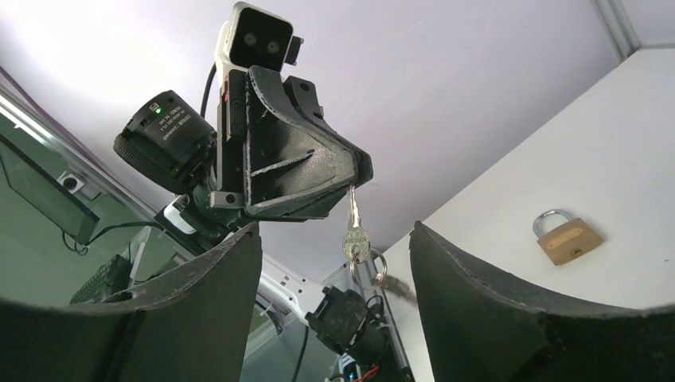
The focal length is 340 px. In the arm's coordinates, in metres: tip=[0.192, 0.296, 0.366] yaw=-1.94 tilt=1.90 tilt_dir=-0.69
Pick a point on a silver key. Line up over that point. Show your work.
Silver key: pixel (355, 240)
Going straight down, the gripper lands at: (358, 250)
Error right in the image: about 0.000 m
Error up in the image: about 0.005 m
Image right, in the arm's axes = (cos(yaw), sin(yaw)) = (cos(-1.94), sin(-1.94)) = (-0.361, -0.933)
Image up, in the arm's axes = (-sin(yaw), cos(yaw)) = (0.933, -0.361)
Move = error right * image right + error up * image up = 0.000 * (-0.361, -0.933) + 0.005 * (0.933, -0.361) = (0.005, -0.002) m
New position = tip + move = (0.192, 0.296) + (0.005, -0.002) = (0.197, 0.294) m
Distance to move = sqrt(0.005^2 + (-0.002)^2) = 0.005 m
Lined up before moving (within 0.02 m)? 0.005 < 0.02, so yes
